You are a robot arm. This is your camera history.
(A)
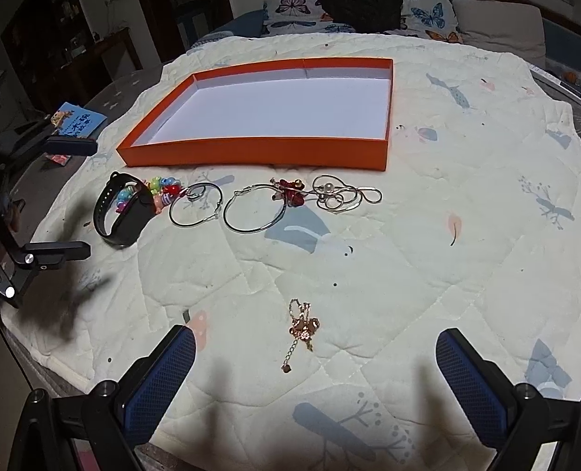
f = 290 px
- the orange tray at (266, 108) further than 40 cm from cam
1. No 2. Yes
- 1
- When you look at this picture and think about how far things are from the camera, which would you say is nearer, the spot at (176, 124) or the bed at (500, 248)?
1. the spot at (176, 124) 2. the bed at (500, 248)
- 2
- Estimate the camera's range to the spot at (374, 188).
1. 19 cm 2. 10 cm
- 1
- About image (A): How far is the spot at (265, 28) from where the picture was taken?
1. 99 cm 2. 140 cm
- 2
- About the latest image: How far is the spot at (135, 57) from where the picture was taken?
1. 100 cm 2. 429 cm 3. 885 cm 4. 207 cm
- 4
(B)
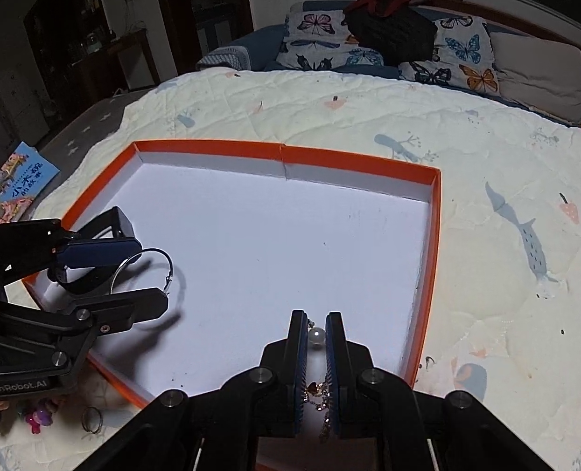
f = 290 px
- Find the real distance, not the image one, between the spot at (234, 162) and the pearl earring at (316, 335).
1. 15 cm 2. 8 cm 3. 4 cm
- 1
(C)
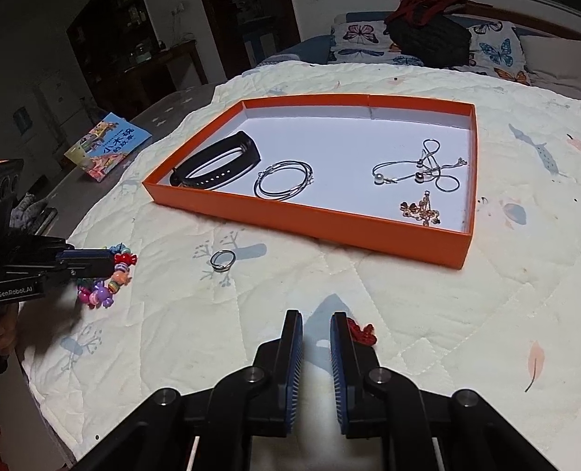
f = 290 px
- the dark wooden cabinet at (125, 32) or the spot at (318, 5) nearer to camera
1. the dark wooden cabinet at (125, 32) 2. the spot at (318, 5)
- 2
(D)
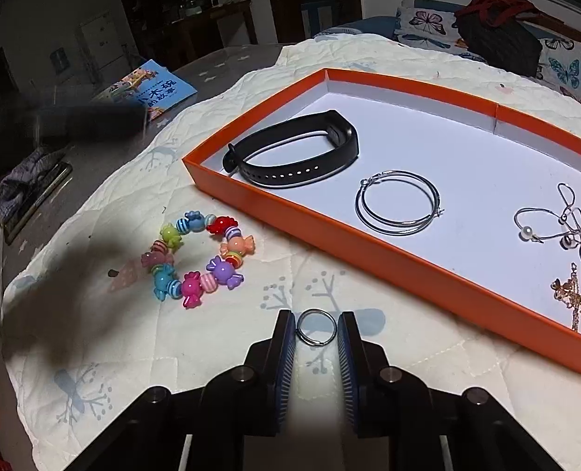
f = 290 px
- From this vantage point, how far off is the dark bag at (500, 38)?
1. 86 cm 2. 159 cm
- 1
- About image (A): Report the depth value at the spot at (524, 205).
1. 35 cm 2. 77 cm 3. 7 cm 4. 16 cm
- 4
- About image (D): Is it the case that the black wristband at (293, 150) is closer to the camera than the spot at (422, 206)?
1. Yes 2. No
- 2
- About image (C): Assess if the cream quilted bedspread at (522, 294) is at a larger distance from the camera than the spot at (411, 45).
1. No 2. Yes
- 1
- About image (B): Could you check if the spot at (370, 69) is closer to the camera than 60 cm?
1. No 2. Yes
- 1
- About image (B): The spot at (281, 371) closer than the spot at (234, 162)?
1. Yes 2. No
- 1
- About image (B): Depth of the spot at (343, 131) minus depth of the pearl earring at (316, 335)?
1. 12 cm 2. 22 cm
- 1
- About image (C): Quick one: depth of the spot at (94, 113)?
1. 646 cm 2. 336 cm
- 2
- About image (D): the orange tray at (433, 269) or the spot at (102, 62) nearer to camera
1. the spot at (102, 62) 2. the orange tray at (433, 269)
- 2
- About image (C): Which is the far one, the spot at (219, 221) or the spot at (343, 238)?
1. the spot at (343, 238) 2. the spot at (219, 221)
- 2
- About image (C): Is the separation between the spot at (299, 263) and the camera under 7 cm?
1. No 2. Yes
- 1
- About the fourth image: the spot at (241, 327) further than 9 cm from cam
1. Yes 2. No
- 1
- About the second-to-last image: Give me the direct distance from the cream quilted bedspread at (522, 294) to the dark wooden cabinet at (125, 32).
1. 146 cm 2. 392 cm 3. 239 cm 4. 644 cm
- 2
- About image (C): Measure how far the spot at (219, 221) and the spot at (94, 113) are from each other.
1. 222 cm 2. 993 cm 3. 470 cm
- 3
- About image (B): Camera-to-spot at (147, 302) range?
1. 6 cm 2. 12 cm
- 2
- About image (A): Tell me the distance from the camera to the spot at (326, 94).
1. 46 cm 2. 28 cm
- 2
